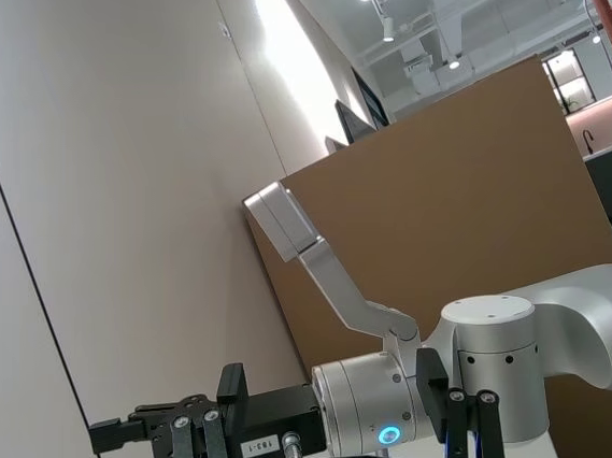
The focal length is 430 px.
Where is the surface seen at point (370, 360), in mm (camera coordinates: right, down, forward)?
(41, 84, 269)

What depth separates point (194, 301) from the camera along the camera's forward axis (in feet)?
2.65

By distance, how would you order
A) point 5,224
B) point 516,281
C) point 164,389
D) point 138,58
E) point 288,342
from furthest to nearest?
point 288,342
point 138,58
point 516,281
point 164,389
point 5,224

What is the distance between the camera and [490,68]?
3.97 metres

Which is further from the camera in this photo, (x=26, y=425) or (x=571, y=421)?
(x=571, y=421)

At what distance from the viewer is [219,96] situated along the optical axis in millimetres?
1251

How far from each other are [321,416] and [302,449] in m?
0.02

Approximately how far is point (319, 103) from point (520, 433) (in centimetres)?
224.4

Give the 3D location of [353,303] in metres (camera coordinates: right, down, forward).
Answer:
(0.028, 0.045, 0.253)

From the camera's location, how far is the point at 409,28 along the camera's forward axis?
3765mm

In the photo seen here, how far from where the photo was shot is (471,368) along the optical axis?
0.870 ft

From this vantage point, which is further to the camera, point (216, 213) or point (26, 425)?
point (216, 213)

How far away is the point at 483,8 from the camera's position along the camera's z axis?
12.426 ft

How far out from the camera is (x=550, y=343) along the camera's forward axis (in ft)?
0.99

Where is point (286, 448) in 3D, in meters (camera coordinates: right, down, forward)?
(-0.011, 0.125, 0.240)

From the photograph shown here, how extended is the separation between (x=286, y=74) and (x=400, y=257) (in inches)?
53.15

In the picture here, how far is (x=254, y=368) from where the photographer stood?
0.89 meters

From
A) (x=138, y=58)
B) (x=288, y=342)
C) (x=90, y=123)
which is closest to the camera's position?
(x=90, y=123)

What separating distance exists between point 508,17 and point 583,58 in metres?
0.82

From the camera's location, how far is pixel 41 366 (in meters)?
0.52

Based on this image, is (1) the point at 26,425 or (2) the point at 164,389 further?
(2) the point at 164,389

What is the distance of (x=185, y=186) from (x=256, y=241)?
0.25 m

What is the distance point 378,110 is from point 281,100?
247.7 cm
